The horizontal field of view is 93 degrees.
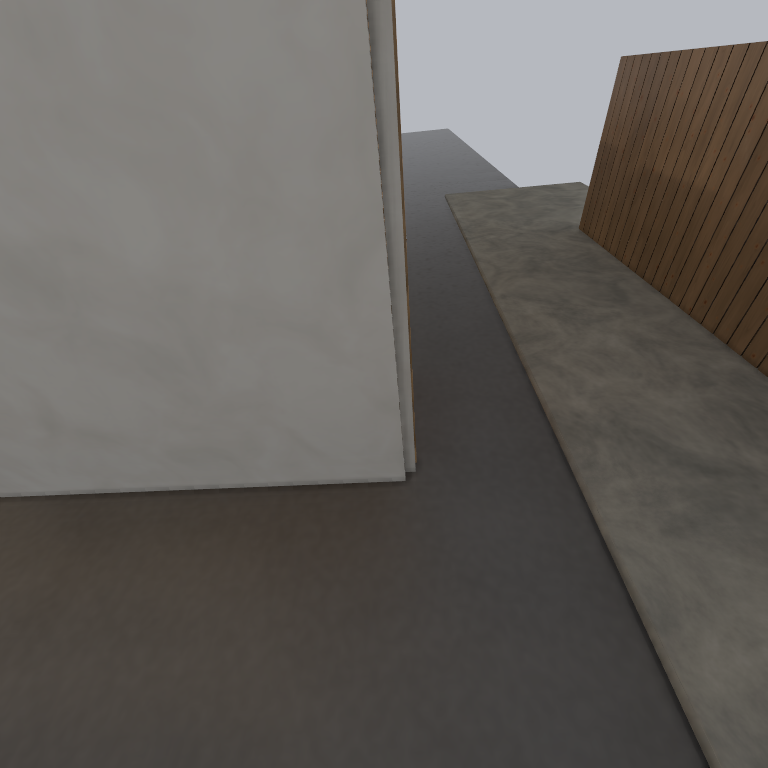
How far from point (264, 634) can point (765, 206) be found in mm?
3681

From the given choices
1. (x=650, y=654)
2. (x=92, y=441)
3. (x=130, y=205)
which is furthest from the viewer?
(x=92, y=441)

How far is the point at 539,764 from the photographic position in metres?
1.159

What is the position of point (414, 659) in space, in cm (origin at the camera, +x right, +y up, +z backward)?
(11.8, -106.5, -139.6)

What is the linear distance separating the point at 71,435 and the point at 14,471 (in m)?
0.579

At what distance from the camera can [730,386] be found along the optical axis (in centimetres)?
227.3

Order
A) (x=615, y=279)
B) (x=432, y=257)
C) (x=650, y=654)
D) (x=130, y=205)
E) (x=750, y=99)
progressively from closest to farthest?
(x=130, y=205), (x=650, y=654), (x=750, y=99), (x=615, y=279), (x=432, y=257)

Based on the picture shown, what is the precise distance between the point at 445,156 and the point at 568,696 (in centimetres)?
1135.3

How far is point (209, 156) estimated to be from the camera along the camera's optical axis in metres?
1.031

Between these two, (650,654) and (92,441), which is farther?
(92,441)

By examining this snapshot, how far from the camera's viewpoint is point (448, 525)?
5.902 feet

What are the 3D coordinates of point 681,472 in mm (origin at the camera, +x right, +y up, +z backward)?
(1517, -451, -1843)

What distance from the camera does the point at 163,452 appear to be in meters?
1.889

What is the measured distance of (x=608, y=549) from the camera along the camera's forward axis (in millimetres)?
1645

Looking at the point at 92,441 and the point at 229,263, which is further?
the point at 92,441

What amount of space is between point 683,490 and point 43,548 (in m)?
3.273

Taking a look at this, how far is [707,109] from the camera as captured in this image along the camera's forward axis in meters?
2.627

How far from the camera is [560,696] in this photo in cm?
127.8

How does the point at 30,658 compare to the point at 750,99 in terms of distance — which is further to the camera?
the point at 750,99

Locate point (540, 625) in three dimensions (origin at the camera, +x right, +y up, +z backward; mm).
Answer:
(626, -966, -1445)

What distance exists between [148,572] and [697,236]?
4.237 meters

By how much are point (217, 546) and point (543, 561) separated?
5.151ft

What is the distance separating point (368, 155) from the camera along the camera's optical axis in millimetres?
1025
